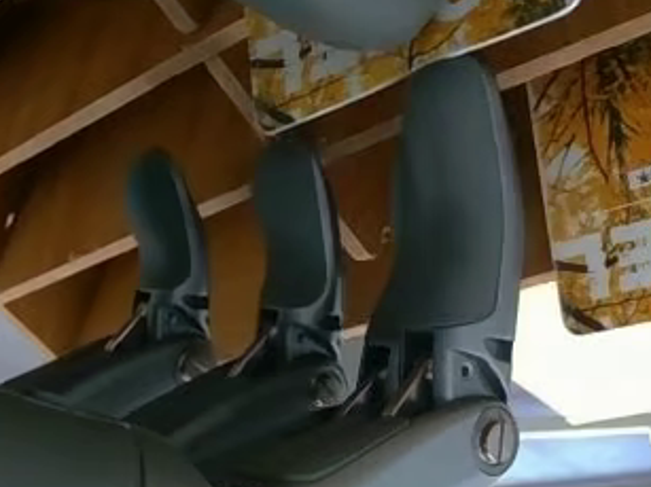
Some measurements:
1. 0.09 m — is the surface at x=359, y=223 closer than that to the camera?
no
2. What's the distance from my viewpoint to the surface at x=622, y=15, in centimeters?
12.7 cm
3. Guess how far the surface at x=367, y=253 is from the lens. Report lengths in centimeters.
17.2 cm
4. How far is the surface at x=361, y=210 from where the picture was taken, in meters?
0.173 m
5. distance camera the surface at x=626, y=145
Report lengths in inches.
5.6 in
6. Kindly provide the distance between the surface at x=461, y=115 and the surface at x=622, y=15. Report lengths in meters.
0.026 m
